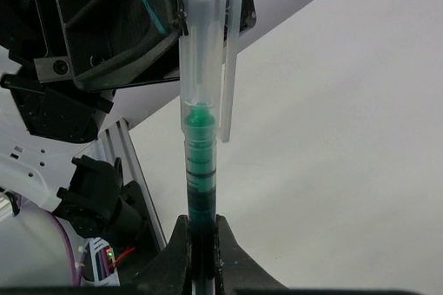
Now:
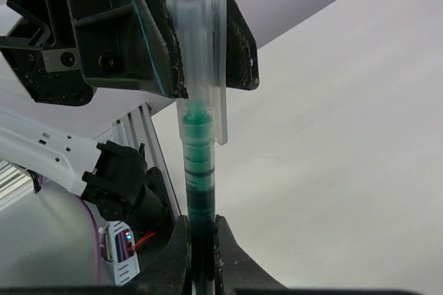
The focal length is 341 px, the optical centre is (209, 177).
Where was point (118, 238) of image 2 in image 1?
[98, 255]
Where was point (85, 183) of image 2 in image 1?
[60, 199]
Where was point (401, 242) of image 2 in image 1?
[381, 239]
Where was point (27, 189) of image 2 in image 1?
[6, 213]
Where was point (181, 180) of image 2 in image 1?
[161, 190]
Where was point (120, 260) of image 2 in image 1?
[101, 278]
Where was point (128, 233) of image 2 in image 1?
[108, 250]
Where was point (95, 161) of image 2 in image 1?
[70, 177]
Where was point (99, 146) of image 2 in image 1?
[74, 160]
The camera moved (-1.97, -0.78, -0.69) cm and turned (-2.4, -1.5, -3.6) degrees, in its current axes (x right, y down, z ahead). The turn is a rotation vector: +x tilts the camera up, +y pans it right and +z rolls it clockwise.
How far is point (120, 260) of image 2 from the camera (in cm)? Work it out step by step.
Same point in image 1: (101, 278)
Lens distortion: small
Without the rotation = (101, 278) rotated by (2.4, 1.5, 3.6) degrees = (106, 255)
Shift in x = 106 − 120 = -14 px
Pixels from centre = 106 − 209 = -103 px
Depth = (focal length × move right − pixels from centre × move ahead) / shift = (341 × (-1.97) − (-103) × (-0.69)) / (-14) = (-671.77 − 71.07) / (-14) = -742.84 / (-14) = 53.1 cm
